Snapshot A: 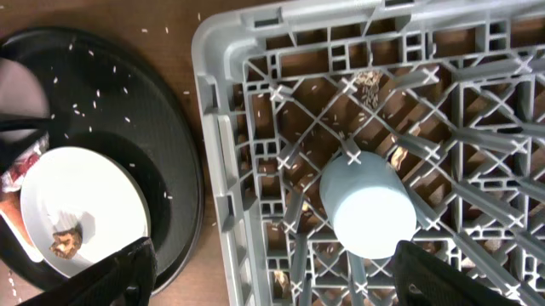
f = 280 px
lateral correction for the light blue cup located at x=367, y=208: right
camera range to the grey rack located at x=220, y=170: 8.8 in
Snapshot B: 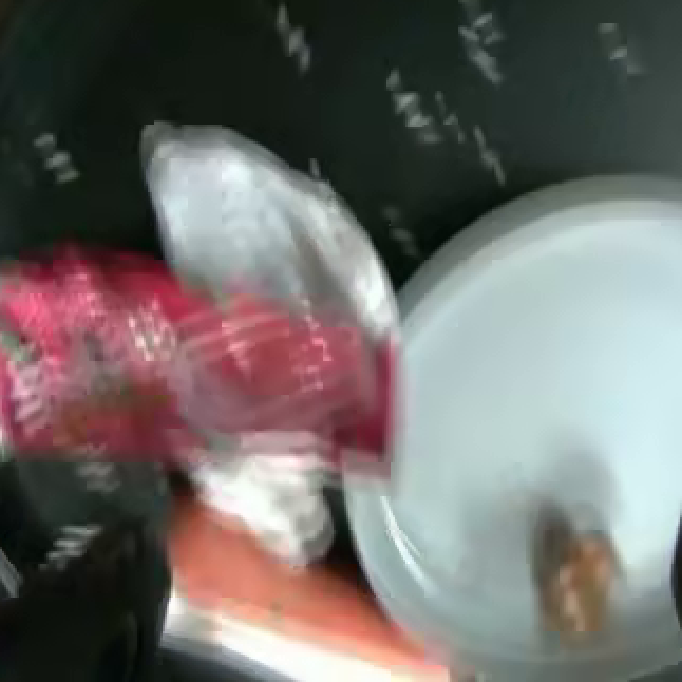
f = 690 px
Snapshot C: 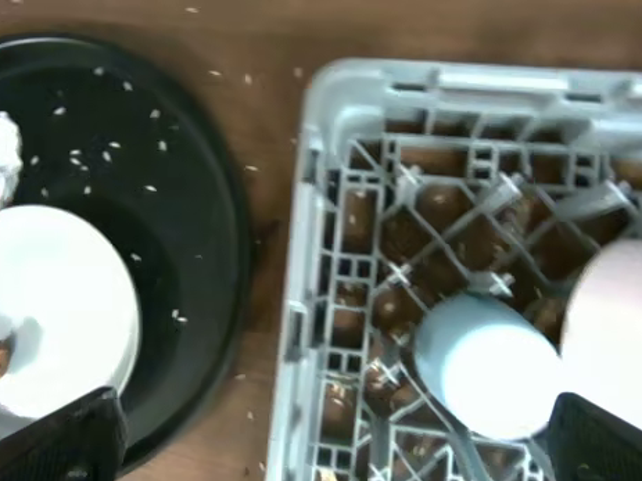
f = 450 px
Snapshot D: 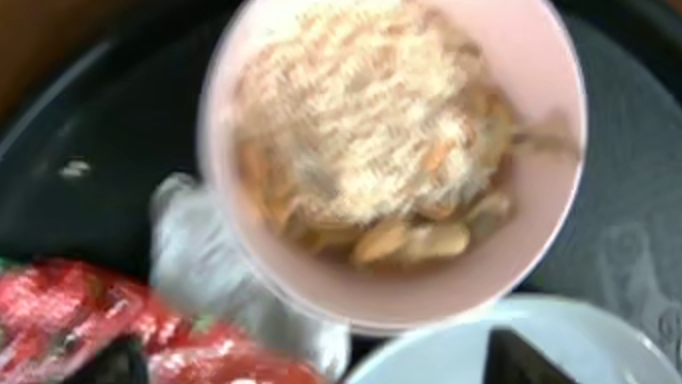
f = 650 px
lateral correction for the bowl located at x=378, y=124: right
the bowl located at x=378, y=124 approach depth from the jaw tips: 4.8 in
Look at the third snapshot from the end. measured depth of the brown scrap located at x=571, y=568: 10.1 in
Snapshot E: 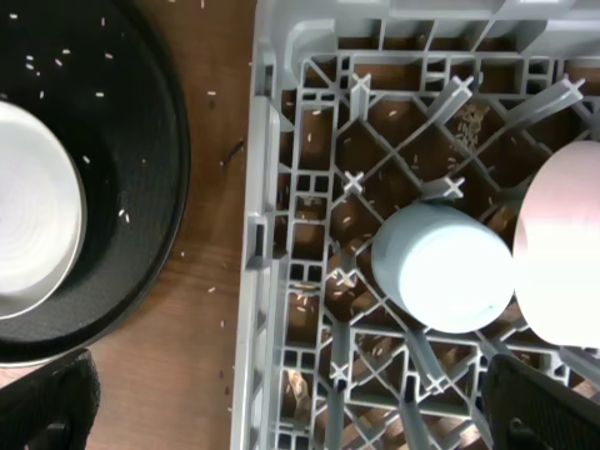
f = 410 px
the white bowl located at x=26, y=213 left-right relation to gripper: left
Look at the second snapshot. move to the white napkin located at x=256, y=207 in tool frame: left: 2.1 in / up: 0.2 in / forward: 5.3 in
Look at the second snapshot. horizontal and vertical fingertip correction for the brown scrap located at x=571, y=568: right: 2.1 in / down: 5.1 in
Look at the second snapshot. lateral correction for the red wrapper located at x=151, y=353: left: 3.4 in
